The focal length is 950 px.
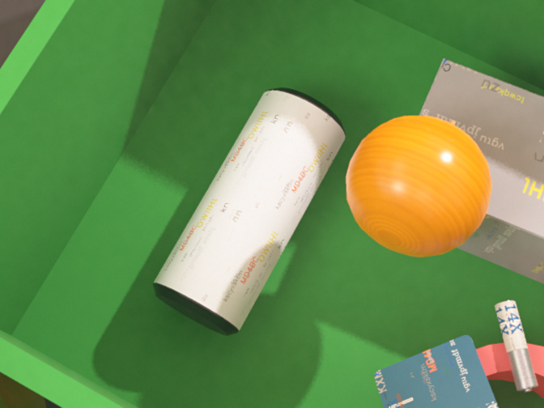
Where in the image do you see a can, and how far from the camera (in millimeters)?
[250,210], 502 millimeters

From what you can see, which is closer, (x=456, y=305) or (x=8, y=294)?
(x=8, y=294)

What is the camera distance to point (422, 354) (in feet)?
1.60

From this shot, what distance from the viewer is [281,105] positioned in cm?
52.0

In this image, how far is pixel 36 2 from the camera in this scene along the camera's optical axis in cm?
60.0

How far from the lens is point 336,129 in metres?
0.53

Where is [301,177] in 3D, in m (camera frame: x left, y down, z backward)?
(-0.016, -0.014, -0.514)

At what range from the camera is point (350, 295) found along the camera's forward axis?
0.54 meters

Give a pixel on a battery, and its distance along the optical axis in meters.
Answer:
[516,346], 0.475 meters

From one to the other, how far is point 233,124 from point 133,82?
0.235ft

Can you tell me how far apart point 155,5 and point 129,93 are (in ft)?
0.18

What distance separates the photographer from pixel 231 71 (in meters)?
0.58

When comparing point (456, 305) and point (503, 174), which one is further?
point (456, 305)

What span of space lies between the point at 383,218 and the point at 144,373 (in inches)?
7.23

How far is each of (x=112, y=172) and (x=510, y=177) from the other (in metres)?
0.23

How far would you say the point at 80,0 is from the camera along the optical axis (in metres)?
0.42

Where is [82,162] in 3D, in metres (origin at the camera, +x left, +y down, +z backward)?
(0.102, -0.022, -0.512)

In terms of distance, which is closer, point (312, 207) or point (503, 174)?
point (503, 174)

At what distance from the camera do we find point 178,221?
556mm
